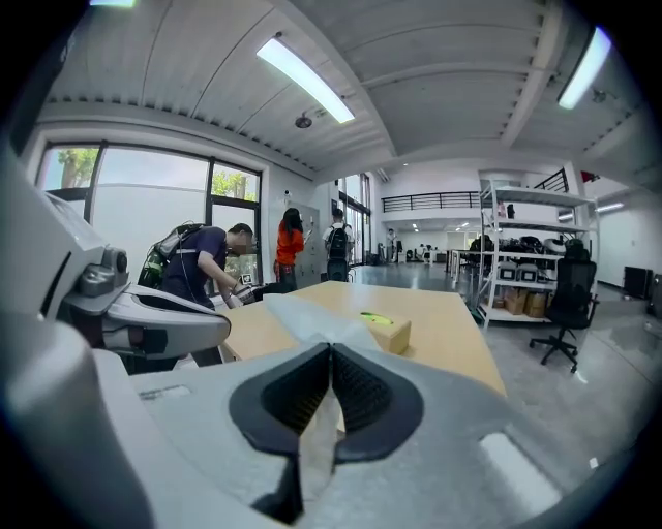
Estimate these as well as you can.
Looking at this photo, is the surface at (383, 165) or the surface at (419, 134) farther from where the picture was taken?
The surface at (383, 165).
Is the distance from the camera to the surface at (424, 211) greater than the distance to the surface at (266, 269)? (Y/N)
Y.
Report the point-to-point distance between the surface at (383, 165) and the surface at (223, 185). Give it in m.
Around 2.71 m.
